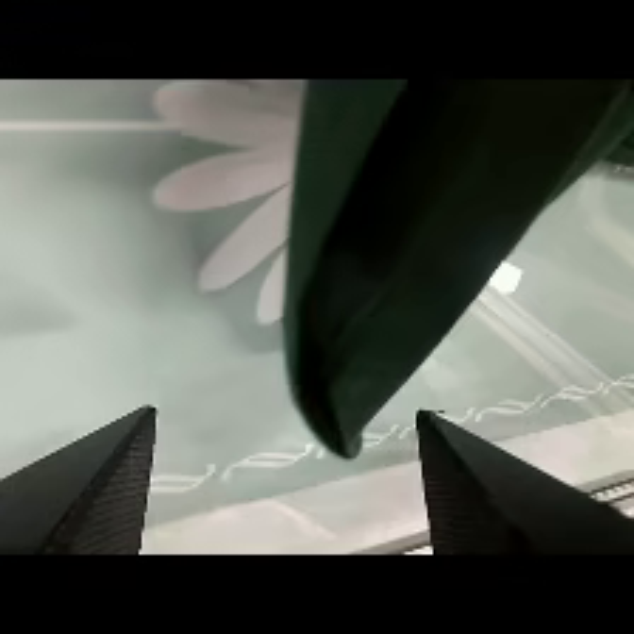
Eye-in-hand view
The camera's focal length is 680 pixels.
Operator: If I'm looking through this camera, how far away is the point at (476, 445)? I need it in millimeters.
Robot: 99 mm
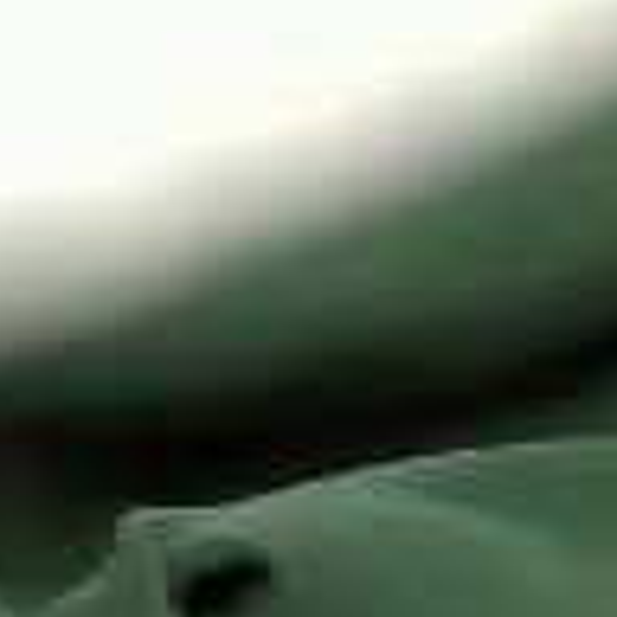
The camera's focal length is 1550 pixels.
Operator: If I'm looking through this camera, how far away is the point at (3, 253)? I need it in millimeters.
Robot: 469 mm
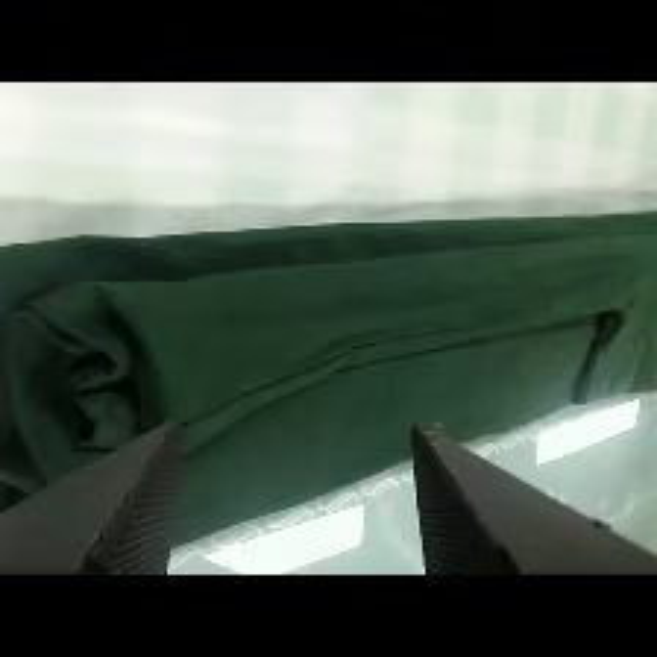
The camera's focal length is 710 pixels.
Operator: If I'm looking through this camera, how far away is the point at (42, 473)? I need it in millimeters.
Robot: 267 mm
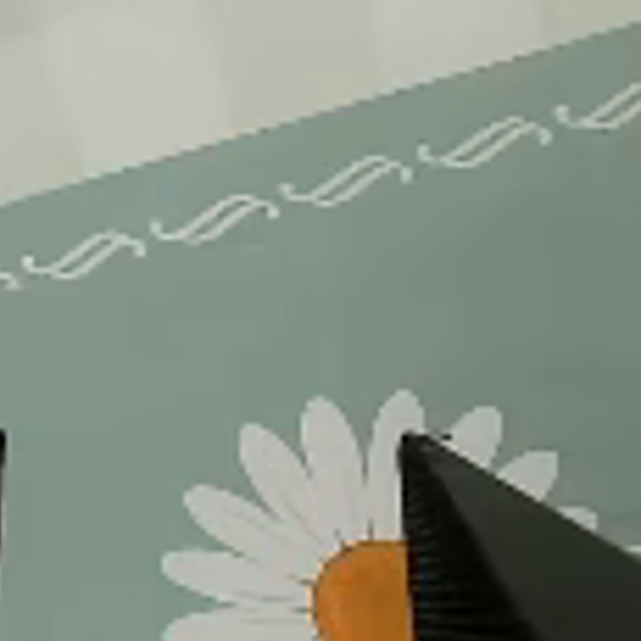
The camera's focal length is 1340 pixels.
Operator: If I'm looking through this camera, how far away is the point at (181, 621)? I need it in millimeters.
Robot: 367 mm
